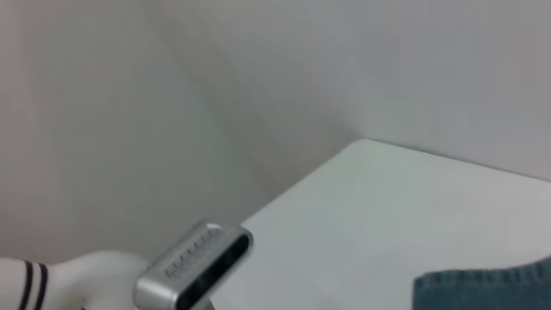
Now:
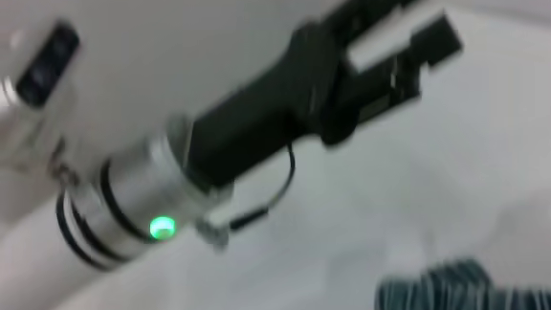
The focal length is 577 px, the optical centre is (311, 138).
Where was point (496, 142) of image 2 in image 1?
[409, 237]
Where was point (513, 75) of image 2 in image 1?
[417, 191]
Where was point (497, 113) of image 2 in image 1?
[408, 218]
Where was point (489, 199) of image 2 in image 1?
[405, 275]
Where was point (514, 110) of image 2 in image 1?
[418, 215]
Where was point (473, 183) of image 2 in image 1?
[396, 266]
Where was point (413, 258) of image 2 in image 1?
out of view
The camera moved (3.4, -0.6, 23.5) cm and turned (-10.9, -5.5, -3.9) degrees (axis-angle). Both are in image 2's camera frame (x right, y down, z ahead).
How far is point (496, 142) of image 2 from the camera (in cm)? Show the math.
Match in image 1: (409, 237)
Lens distortion: small
With the camera's turn undone = (409, 237) rotated by (10.9, 5.5, 3.9) degrees = (462, 136)
Parallax in x = 462 - 496 = -34 px
Pixels from centre = 462 - 311 = 151 px
Depth = (focal length * move right - pixels from centre * move ahead) / parallax = (577 * 3.4 - 151 * 23.5) / (-34) = (1961.8 - 3548.5) / (-34) = -1586.7 / (-34) = 46.7 cm
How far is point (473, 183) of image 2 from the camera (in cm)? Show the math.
Match in image 1: (396, 266)
Lens distortion: small
With the camera's turn undone = (396, 266) rotated by (10.9, 5.5, 3.9) degrees = (446, 163)
Parallax in x = 446 - 473 = -27 px
Pixels from centre = 446 - 311 = 135 px
Depth = (focal length * move right - pixels from centre * move ahead) / parallax = (577 * 3.4 - 135 * 23.5) / (-27) = (1961.8 - 3172.5) / (-27) = -1210.7 / (-27) = 44.8 cm
